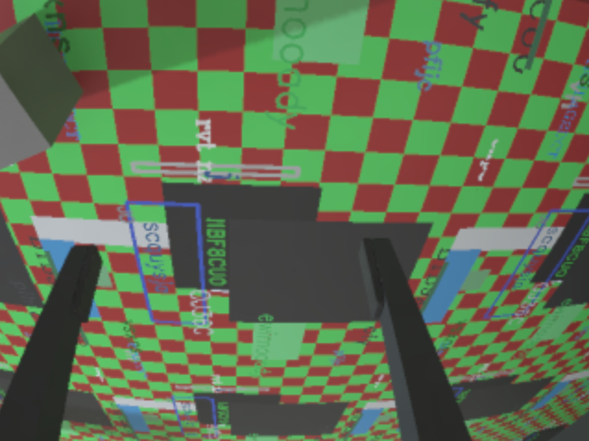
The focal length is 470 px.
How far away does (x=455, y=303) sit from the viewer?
26.8 centimetres

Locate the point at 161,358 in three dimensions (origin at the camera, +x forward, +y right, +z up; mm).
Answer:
(295, -87, -94)

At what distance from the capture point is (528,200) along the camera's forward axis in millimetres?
211

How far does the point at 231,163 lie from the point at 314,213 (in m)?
0.045

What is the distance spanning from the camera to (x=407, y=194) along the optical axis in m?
0.202

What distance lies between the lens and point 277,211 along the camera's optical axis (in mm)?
203

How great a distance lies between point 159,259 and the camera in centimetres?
22.2

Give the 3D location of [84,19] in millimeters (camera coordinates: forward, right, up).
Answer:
(135, -71, 67)

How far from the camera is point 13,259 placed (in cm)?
21.8

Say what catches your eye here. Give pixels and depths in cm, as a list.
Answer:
- block [6, 98]: 11.5 cm

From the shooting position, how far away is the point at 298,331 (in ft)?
0.903

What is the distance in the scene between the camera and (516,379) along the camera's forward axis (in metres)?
0.372
